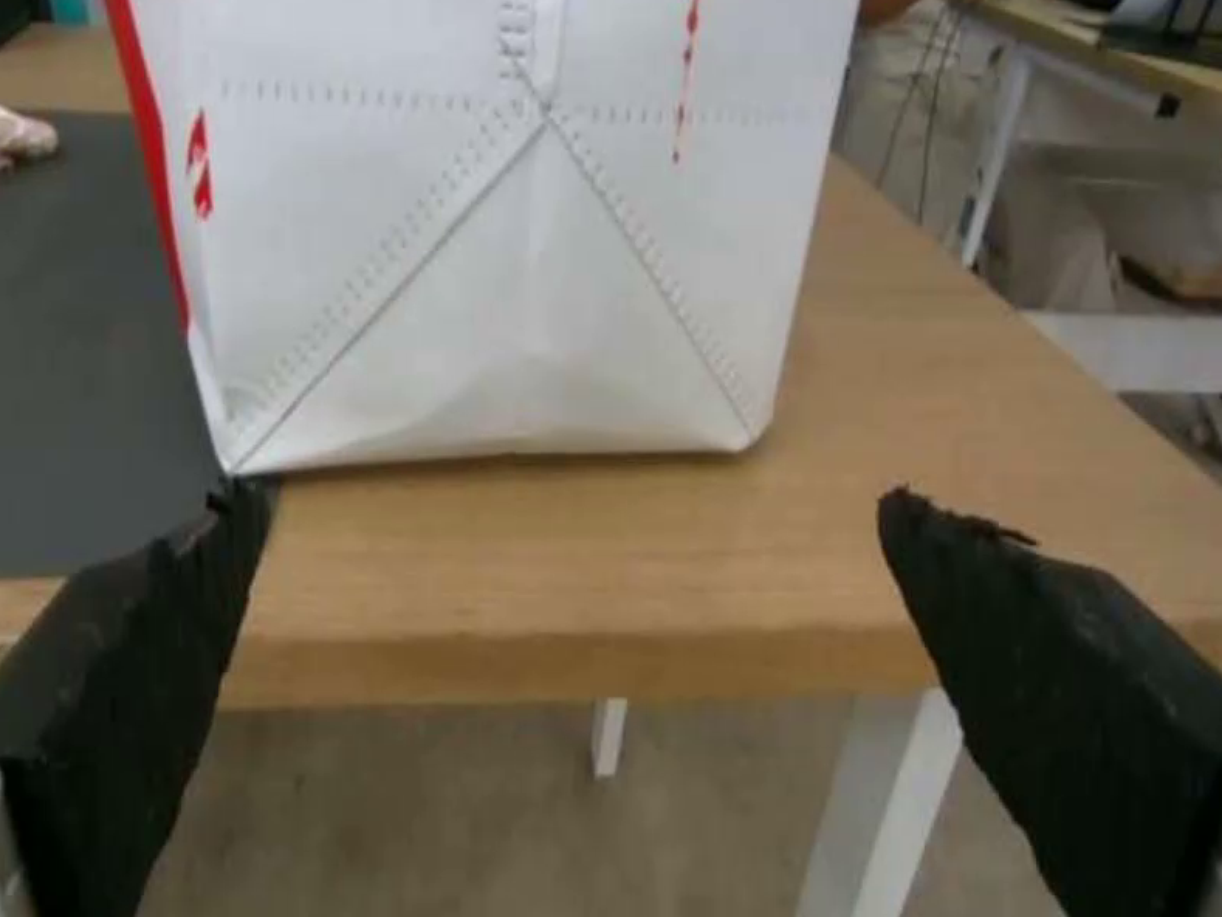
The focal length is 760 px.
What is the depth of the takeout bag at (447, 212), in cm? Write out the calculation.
Physical size: about 21.7 cm
Edge pixels: (161, 212), (812, 212)
Size in pixels = 812 - 161 = 651 px
Distance from the camera = focal length * physical size / size in pixels = 760 * 21.7 / 651 = 25.3 cm
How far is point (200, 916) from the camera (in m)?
0.920
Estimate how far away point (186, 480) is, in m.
0.276
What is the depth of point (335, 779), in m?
1.076
